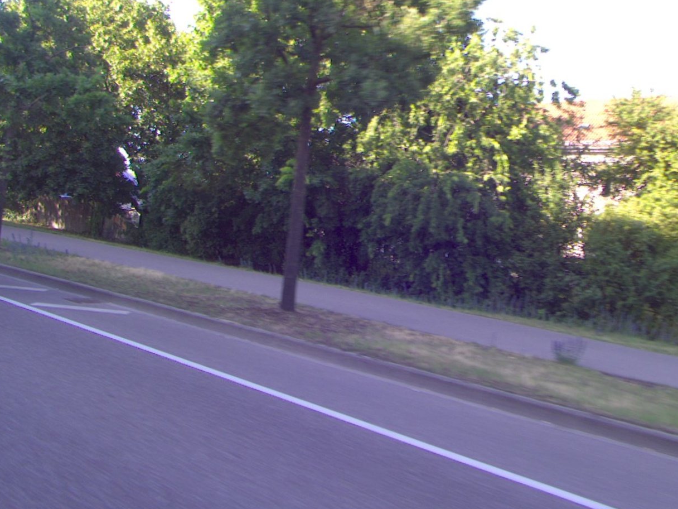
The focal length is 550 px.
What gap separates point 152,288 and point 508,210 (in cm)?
1015

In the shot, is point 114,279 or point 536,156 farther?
point 536,156

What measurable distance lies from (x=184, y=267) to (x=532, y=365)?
36.0 ft

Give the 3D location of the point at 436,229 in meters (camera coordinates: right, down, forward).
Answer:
(2.61, -0.63, 14.40)

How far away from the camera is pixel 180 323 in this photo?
8.64 metres

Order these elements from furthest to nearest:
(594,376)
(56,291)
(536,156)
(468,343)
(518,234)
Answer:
1. (536,156)
2. (518,234)
3. (56,291)
4. (468,343)
5. (594,376)

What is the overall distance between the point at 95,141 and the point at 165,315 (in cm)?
1750

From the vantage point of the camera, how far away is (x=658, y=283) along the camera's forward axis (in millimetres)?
12219

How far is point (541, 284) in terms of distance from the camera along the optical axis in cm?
1529

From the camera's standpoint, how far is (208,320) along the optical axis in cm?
838

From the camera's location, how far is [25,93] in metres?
13.7

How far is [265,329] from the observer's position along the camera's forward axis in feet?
26.0

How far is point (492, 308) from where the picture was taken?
14.9 m

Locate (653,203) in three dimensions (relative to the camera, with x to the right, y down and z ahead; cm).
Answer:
(867, -136, 1416)

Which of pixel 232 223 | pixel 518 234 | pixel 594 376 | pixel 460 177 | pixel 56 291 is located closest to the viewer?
pixel 594 376

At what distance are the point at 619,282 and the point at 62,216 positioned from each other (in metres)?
34.3

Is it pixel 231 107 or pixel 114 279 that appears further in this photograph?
pixel 114 279

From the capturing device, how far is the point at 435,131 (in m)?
16.3

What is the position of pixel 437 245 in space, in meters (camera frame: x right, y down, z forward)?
(3.06, -0.26, 16.65)

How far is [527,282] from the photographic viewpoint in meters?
15.2

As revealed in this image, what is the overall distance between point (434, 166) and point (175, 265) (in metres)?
7.78

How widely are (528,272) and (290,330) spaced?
9.26 metres
